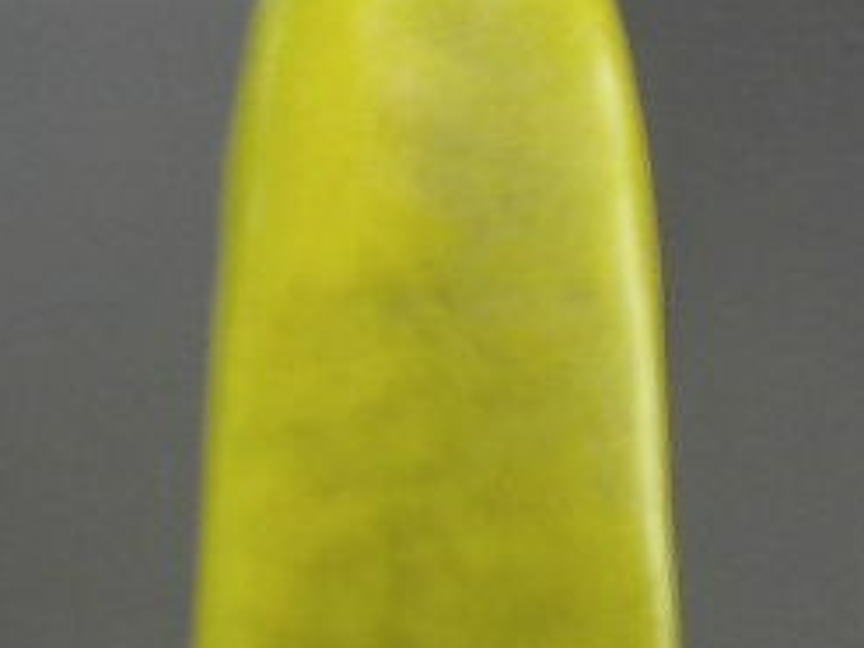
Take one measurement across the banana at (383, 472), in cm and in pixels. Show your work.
Actual size: about 3.3 cm
Edges: (208, 472), (666, 472)
Apparent size = 666 - 208 = 458 px
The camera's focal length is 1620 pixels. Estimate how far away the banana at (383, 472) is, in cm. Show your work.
Depth = focal length * actual size / apparent size = 1620 * 3.3 / 458 = 11.7 cm
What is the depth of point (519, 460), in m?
0.112
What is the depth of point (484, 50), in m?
0.118
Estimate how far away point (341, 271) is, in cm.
11.6
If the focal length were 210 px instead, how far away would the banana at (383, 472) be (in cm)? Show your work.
Depth = focal length * actual size / apparent size = 210 * 3.3 / 458 = 1.5 cm
